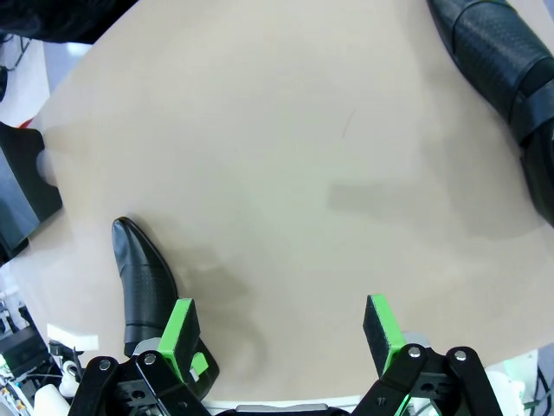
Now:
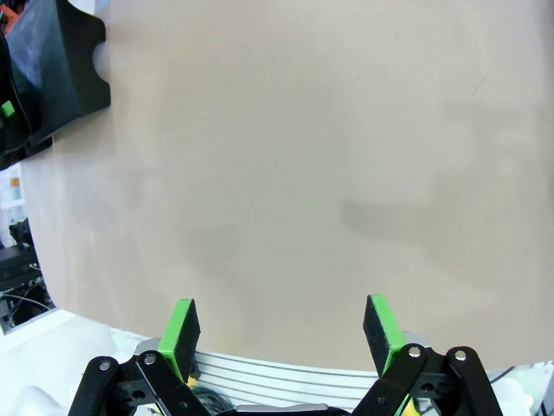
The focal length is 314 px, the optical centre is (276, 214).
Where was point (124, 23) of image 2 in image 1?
[54, 130]
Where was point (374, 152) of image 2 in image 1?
[268, 212]
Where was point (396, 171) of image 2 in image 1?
[292, 223]
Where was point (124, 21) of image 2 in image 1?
[54, 127]
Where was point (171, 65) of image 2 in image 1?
[97, 165]
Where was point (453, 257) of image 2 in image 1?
[368, 288]
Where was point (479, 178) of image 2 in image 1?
[373, 211]
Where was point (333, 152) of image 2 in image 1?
[235, 219]
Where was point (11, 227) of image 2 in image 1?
[20, 309]
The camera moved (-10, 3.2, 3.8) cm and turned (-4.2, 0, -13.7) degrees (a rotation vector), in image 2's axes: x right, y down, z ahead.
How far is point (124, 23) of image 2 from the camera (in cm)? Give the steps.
Match in image 1: (54, 130)
Lens distortion: too large to triangulate
Estimated depth ≈ 38.5 cm
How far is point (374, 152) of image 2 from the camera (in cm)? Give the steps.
Match in image 1: (268, 212)
Lens distortion: small
With the camera's turn undone = (268, 212) rotated by (4.2, 0, 13.7) degrees = (271, 187)
Disparity in x = 271 − 374 = -103 px
Pixels from centre = 271 − 276 = -5 px
Depth = (focal length × move right − pixels from centre × move ahead) ÷ disparity = (314 × (-10) − (-5) × 3.8) ÷ (-103) = (-3140 − (-19)) ÷ (-103) = -3121 ÷ (-103) = 30.3 cm
